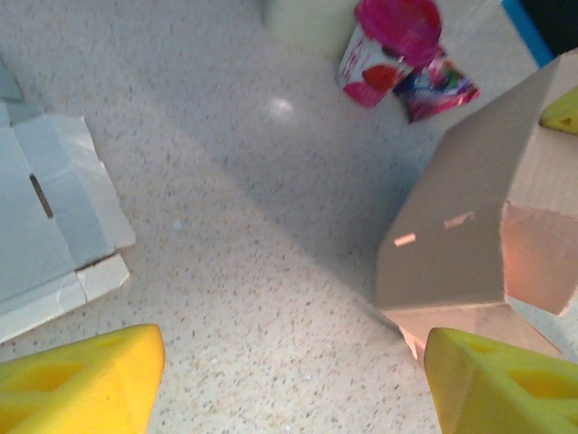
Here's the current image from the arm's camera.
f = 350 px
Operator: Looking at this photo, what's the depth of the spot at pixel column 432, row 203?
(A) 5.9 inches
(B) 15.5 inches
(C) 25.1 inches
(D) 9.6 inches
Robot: (D)
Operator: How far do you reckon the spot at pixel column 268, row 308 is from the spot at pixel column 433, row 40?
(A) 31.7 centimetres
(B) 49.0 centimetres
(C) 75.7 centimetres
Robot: (A)
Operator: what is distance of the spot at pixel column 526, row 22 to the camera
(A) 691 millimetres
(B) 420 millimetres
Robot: (A)
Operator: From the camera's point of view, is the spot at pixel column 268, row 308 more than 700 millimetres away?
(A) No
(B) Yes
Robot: (A)
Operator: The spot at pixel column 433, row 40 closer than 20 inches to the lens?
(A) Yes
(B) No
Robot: (A)
